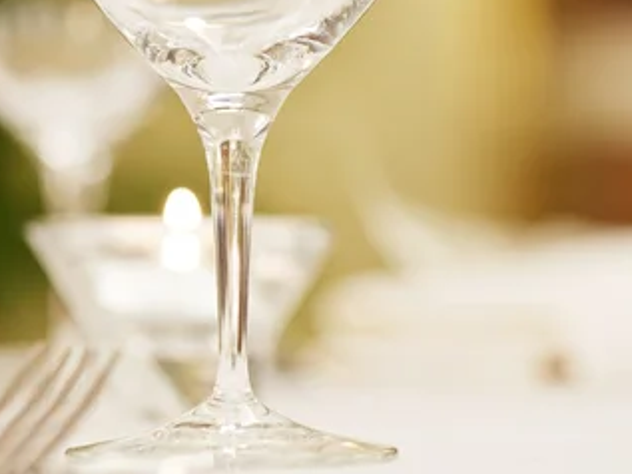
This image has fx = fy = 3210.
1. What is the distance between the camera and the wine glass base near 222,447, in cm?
66.4 centimetres
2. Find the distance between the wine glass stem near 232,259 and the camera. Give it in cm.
67.4 centimetres
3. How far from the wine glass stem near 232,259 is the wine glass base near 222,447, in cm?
4.0 centimetres
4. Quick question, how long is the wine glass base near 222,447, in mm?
67 millimetres
